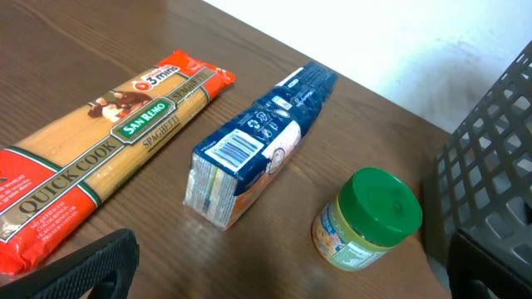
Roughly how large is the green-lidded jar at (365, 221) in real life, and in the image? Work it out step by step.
Actual span ≈ 10.0 cm
Opposite edges: (327, 260), (403, 184)
Span in the image = sqrt((403 - 327)^2 + (260 - 184)^2) = 107 px
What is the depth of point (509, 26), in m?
0.427
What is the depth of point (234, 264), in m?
0.232
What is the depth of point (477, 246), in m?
0.074
